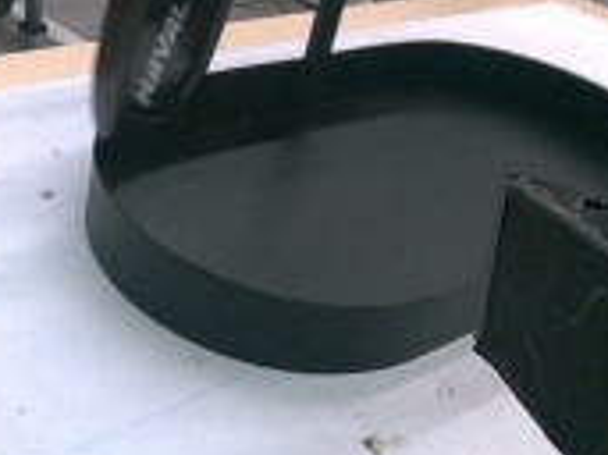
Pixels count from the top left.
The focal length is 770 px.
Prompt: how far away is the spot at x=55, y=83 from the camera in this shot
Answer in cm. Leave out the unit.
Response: 38.1

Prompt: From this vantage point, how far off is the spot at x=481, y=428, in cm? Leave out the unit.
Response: 25.7

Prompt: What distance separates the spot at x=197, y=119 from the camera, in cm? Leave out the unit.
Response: 35.6

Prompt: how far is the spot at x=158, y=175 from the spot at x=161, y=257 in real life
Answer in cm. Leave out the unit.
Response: 9.0

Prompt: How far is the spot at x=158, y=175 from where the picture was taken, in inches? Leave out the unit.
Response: 12.8

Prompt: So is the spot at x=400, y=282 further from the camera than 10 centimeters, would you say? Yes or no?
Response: Yes

